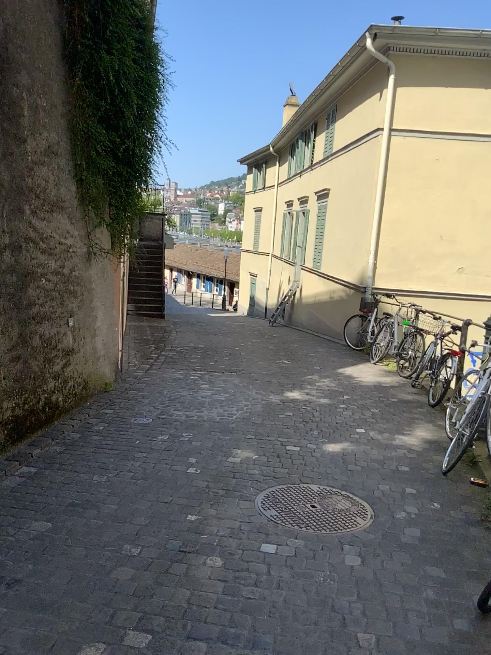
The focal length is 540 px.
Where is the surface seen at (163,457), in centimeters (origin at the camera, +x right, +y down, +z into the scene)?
(-61, 97, 399)

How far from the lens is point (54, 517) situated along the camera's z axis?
9.81 ft

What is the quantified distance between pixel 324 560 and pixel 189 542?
0.69m

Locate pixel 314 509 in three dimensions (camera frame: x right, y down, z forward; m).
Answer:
(0.41, 1.10, 3.27)

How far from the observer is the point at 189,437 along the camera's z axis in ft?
14.8

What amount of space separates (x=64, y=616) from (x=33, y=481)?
145 centimetres

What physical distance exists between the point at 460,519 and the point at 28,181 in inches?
153

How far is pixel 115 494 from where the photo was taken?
10.9ft

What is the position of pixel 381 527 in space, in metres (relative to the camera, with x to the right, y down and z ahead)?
(0.76, 1.14, 3.08)

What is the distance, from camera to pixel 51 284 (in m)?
4.68

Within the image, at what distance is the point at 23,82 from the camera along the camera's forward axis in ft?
13.8

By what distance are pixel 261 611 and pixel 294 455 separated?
2020mm

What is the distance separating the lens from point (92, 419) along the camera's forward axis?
4840 mm

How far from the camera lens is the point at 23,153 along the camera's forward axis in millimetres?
4125

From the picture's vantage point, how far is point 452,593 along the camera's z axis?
2441mm

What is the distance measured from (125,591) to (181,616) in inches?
12.1

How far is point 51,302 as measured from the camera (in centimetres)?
468

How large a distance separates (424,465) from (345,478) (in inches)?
28.1
